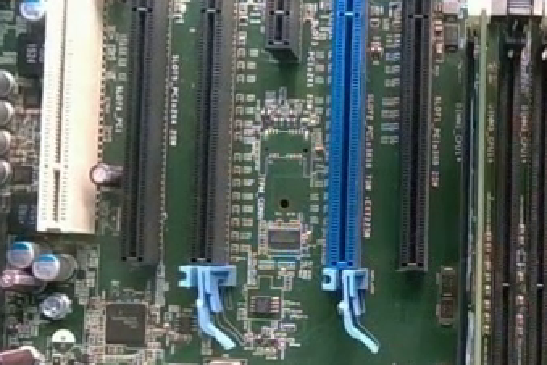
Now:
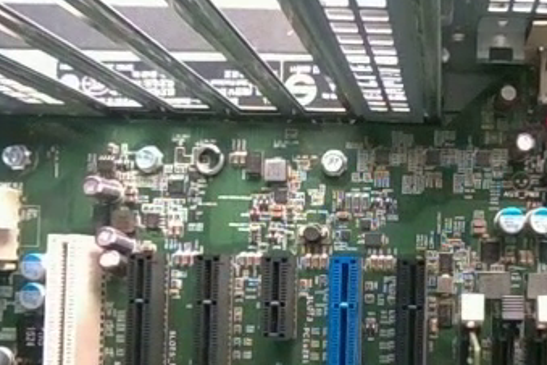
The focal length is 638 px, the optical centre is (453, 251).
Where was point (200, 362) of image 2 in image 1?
[204, 73]
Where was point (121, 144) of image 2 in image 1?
out of view
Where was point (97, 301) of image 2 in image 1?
[99, 20]
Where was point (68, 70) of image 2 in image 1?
out of view
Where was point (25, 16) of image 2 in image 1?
out of view
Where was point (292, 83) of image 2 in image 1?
out of view
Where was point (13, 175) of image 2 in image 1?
out of view
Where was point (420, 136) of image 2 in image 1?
out of view
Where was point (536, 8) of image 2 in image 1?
out of view
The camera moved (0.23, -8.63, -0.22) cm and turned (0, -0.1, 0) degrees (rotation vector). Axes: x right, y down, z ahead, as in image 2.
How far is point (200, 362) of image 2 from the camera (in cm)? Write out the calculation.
In image 1: (204, 73)
Lens distortion: small
With the camera's turn undone = (204, 73) rotated by (0, 0.1, 0) degrees = (205, 73)
Parallax in y = 73 − 362 = -289 px
Pixels from centre = 73 − 251 = -178 px
Depth = (focal length × move down − pixels from centre × move ahead) ÷ parallax = (638 × (-8.63) − (-178) × (-0.22)) ÷ (-289) = (-5505.94 − 39.16) ÷ (-289) = -5545.1 ÷ (-289) = 19.2 cm
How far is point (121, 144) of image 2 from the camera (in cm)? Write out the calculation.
In image 1: out of view, so can't triangulate
Estimated depth ≈ 20.1 cm
